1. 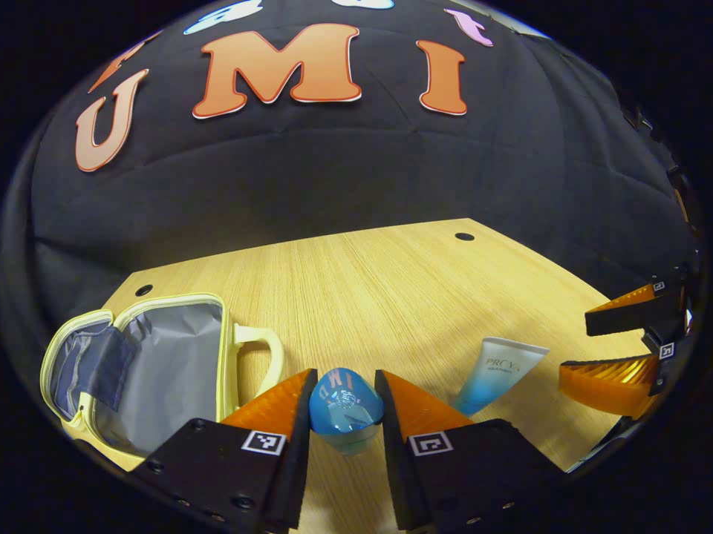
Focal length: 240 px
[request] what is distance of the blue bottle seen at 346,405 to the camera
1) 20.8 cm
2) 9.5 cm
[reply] 2)
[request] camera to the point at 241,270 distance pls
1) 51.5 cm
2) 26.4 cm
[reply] 1)
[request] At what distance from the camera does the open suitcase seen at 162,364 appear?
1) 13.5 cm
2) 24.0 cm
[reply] 2)
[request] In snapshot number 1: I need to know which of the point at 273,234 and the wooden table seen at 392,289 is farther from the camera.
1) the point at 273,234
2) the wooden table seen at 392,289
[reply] 1)
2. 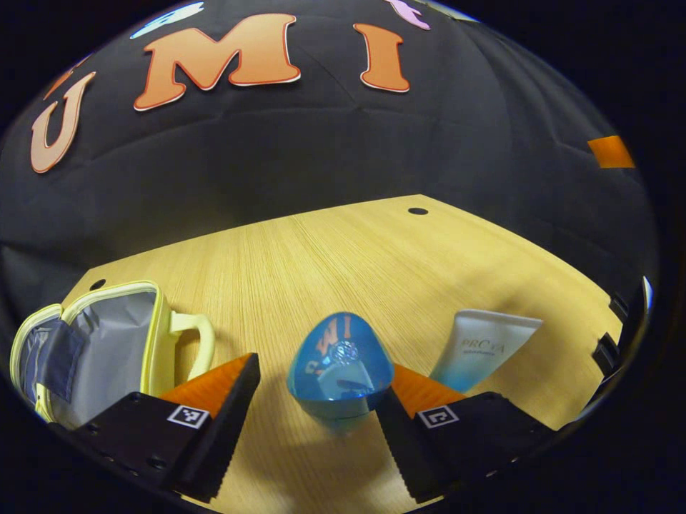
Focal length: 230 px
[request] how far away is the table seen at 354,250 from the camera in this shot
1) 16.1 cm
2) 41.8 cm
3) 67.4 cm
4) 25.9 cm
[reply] 2)
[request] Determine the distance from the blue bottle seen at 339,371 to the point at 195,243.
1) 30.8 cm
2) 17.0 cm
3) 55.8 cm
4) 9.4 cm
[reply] 3)
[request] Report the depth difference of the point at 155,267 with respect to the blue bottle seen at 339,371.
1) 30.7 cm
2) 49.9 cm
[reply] 1)
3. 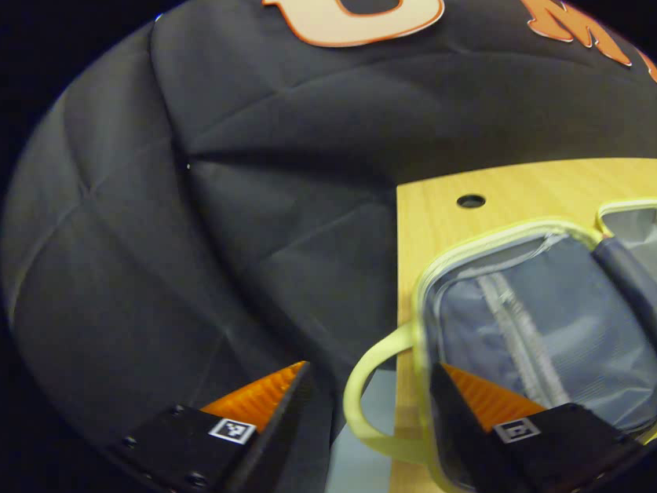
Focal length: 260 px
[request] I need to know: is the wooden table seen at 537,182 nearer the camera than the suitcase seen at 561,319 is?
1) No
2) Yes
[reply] 1)
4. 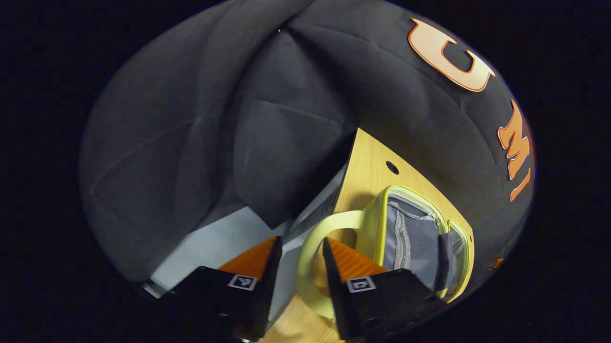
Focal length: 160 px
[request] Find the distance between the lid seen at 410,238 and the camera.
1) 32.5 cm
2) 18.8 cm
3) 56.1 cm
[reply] 2)
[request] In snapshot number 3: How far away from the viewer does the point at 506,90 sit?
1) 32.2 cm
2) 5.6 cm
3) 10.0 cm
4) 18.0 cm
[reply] 1)
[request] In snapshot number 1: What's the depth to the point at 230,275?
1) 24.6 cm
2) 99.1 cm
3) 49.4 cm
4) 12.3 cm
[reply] 3)
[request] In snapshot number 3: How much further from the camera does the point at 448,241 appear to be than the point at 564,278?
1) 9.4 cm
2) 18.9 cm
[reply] 2)
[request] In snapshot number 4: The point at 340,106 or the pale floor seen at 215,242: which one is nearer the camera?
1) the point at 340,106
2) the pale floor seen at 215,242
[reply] 1)
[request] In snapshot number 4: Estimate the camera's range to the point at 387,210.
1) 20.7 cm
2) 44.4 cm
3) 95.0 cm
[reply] 1)
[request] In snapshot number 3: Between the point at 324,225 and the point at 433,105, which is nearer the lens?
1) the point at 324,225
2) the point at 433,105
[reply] 2)
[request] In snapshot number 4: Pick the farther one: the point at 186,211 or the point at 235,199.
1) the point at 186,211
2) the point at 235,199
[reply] 2)
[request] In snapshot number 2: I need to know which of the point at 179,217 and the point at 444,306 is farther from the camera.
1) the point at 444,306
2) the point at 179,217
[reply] 2)
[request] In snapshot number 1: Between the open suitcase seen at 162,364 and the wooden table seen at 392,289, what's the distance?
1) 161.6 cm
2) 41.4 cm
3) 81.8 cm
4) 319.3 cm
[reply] 2)
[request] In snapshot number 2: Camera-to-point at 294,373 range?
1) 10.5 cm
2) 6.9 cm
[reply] 1)
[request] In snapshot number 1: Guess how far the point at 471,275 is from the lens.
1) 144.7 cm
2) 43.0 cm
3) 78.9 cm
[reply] 2)
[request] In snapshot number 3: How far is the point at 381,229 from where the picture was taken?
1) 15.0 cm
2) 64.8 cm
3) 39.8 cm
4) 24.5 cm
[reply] 2)
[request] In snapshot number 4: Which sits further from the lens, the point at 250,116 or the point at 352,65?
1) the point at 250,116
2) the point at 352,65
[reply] 1)
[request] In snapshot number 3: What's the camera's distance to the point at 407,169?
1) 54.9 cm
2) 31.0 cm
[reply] 1)
